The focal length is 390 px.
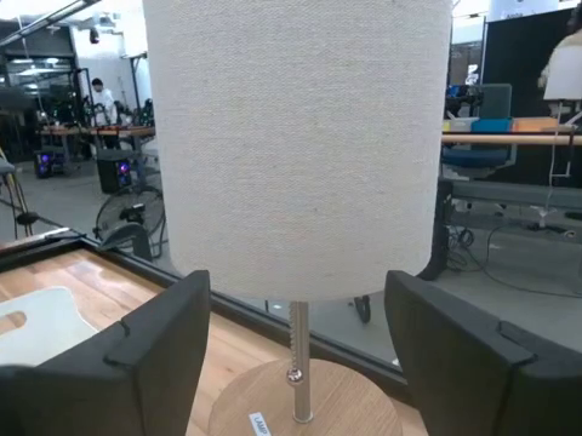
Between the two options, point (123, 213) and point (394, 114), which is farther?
point (123, 213)

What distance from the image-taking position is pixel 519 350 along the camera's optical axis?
0.066 m

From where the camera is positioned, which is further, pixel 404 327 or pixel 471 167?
pixel 471 167

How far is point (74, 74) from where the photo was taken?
14.707 feet

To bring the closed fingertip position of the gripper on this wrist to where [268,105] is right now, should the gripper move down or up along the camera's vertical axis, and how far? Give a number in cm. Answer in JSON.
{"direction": "up", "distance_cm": 6.9}

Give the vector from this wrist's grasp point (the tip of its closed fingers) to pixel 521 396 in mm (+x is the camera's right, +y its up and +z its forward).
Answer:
(31, -8, -48)

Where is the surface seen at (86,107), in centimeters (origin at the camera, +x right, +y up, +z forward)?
(-242.7, 131.7, 449.1)

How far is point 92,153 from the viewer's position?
459.3 centimetres

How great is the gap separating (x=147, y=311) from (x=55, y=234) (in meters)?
0.788

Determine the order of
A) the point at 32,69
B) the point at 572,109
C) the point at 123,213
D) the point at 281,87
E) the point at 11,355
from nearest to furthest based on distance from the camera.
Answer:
1. the point at 281,87
2. the point at 11,355
3. the point at 572,109
4. the point at 123,213
5. the point at 32,69

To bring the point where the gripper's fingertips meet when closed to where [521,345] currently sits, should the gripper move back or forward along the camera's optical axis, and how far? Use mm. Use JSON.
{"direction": "back", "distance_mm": 42}

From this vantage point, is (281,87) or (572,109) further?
(572,109)

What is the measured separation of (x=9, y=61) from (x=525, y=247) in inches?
209.94

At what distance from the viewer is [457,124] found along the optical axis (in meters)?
2.227

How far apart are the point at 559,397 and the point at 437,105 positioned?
0.508 ft

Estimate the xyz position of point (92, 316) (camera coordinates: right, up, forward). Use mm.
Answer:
(-252, -126, 481)

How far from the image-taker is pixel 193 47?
17.3 centimetres

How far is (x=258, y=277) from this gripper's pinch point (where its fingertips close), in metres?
0.090

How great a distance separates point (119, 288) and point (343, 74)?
495mm

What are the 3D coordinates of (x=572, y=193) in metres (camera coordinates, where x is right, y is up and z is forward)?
(1.294, 0.114, 1.878)

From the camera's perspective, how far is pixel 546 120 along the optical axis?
2.116 m

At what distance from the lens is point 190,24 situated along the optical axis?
17.0cm

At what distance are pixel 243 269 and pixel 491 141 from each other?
208.2cm

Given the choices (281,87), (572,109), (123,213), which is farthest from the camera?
(123,213)

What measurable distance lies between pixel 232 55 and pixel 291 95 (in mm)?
31

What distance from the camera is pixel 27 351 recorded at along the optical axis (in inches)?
14.58

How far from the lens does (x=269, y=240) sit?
7.51 inches
